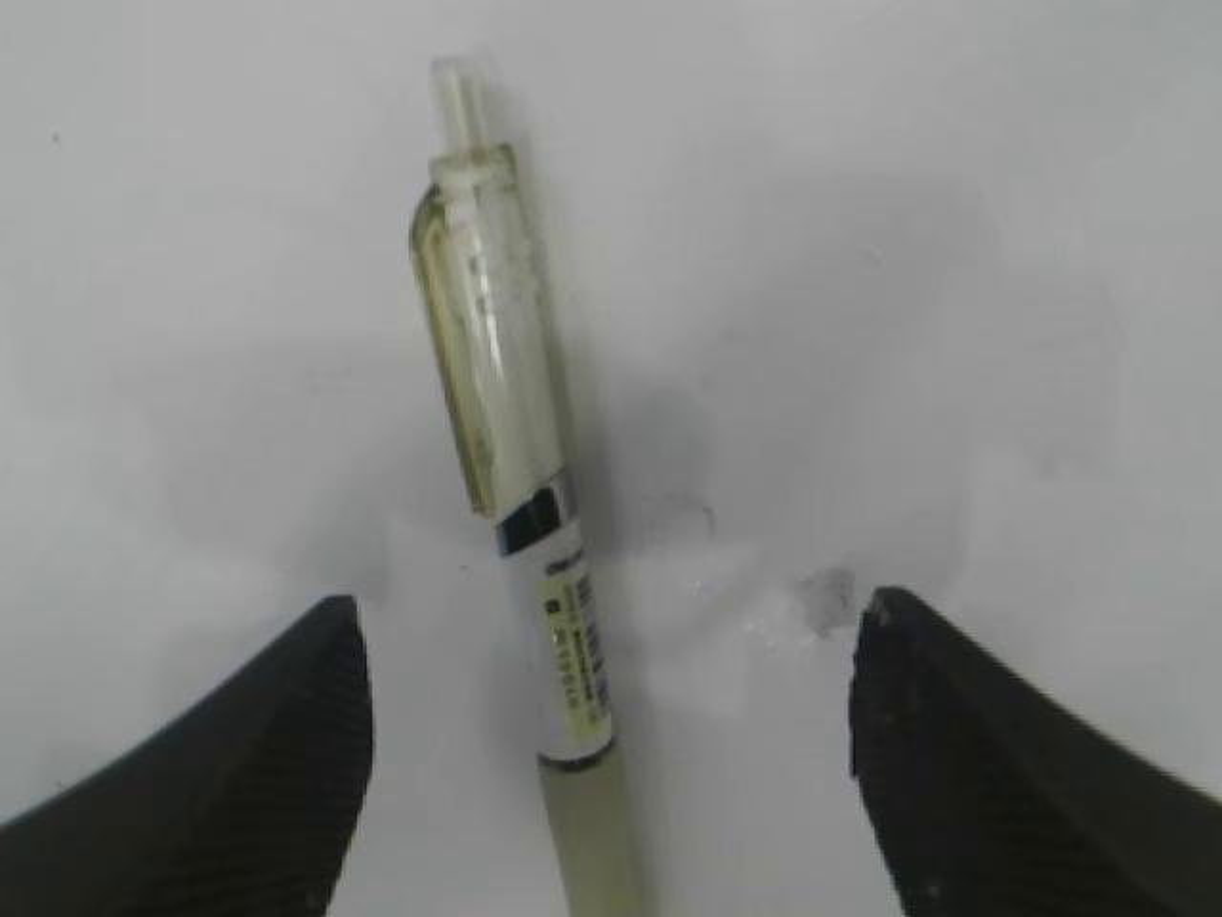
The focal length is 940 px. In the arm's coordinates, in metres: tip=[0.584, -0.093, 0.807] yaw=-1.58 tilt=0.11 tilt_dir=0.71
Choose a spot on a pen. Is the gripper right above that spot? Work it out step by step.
Pen: pixel (472, 258)
Spot straight below the gripper: (611, 558)
Offset right in the picture: about -0.017 m
Offset up in the picture: about 0.045 m
Picture right, in the arm's axes = (cos(yaw), sin(yaw)) = (cos(-1.58), sin(-1.58)) = (-0.009, -1.000)
Picture up, in the arm's axes = (-sin(yaw), cos(yaw)) = (1.000, -0.009)
Move = offset right * picture right + offset up * picture up = -0.017 * (-0.009, -1.000) + 0.045 * (1.000, -0.009) = (0.045, 0.017) m
Goal = tip + move = (0.584, -0.093) + (0.045, 0.017) = (0.629, -0.076) m
Distance to move = sqrt(0.045^2 + 0.017^2) = 0.048 m
Lined up (within 0.02 m)? 0.048 >= 0.02, so no
